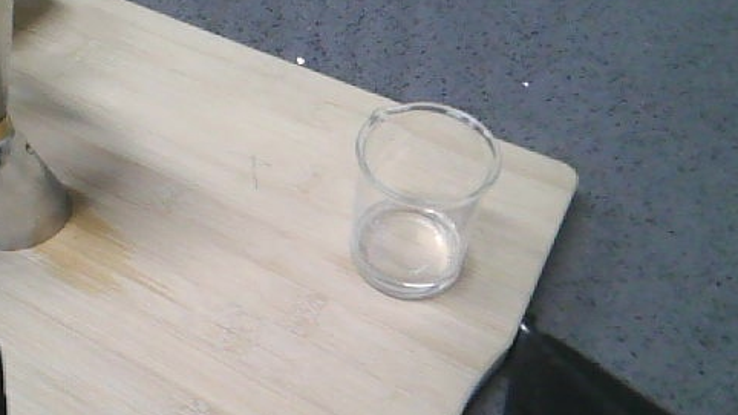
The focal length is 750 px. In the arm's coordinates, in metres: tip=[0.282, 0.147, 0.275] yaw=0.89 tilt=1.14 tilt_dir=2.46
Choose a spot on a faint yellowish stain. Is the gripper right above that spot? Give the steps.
Faint yellowish stain: at (100, 251)
Going straight down, the gripper lands: below the picture
Error right in the picture ≈ -0.067 m
Error up in the picture ≈ 0.136 m
Picture right, in the arm's axes = (cos(yaw), sin(yaw)) = (cos(0.89), sin(0.89)) = (0.629, 0.777)
Picture up, in the arm's axes = (-sin(yaw), cos(yaw)) = (-0.777, 0.629)
Move = error right × picture right + error up × picture up = -0.067 × (0.629, 0.777) + 0.136 × (-0.777, 0.629) = (-0.148, 0.033) m
Target = tip + move = (0.282, 0.147) + (-0.148, 0.033) = (0.134, 0.180) m
Distance to move = √((-0.148)² + 0.033²) = 0.152 m
Lined up (within 0.02 m)? 0.152 ≥ 0.02, so no
